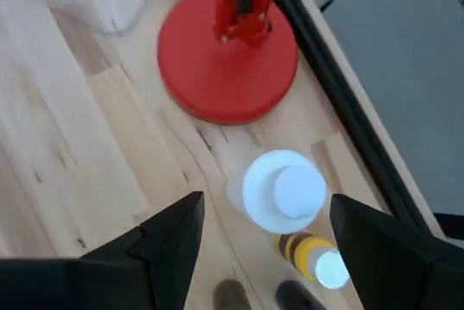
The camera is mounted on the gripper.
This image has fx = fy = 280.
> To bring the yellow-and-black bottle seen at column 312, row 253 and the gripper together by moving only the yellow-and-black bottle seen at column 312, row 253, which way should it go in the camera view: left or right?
Left.
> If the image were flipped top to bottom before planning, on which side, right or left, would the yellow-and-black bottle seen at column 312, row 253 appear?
Right.
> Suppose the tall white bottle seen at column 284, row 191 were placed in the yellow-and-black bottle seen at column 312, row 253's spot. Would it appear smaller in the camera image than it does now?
Yes.
